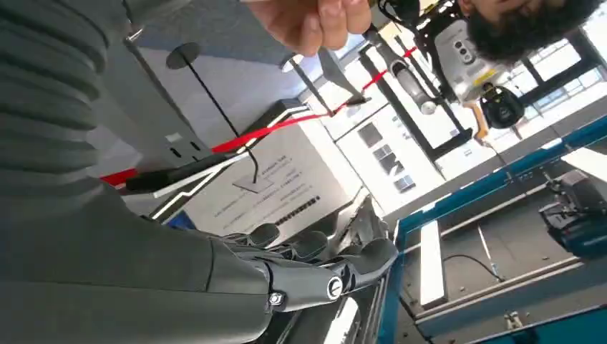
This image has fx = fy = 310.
What's the distance from my viewpoint to the point at column 280, row 197? Answer in centimeters.
=> 482 centimeters
Estimate the camera's range to the point at column 323, row 182. Answer in centimeters.
=> 484 centimeters
How far does the camera sit from the point at column 519, row 165? Answer in centimeters.
=> 309 centimeters
Depth to the point at column 232, row 77, please. Answer in centimeters.
=> 310 centimeters
I'd like the distance from the camera to the point at column 442, row 218. Answer in centimeters.
=> 351 centimeters
